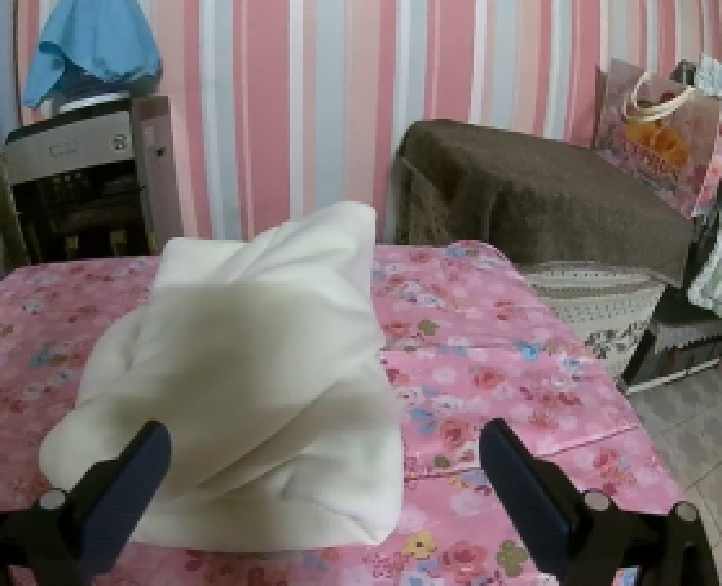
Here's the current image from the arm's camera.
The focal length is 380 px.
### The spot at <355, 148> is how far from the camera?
102.7 cm.

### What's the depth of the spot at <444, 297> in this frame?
54.1 cm.

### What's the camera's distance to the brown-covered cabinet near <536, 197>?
65.8 cm.

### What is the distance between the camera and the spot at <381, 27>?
85.0 cm.

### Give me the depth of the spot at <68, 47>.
49.8 cm.

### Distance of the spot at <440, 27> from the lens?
86.8 cm.

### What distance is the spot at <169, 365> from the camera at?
21.3 cm.

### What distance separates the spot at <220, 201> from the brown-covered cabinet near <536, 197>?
84.0 cm.

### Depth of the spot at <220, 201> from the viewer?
103.2 cm.

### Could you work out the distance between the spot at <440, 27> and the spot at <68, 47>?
95.2 cm.

